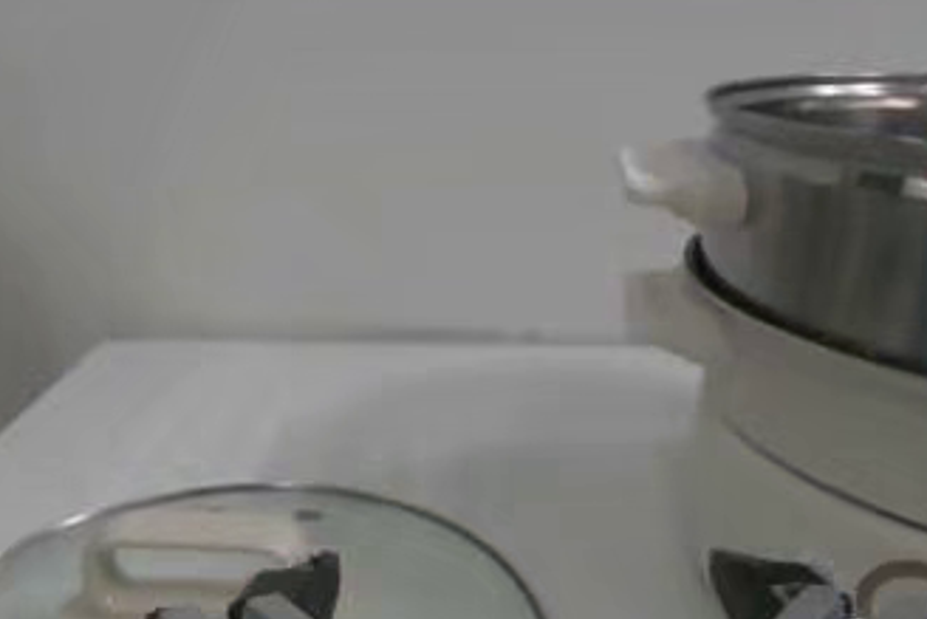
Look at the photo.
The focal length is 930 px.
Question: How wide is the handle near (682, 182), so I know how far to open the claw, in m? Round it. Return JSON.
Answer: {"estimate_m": 0.05}

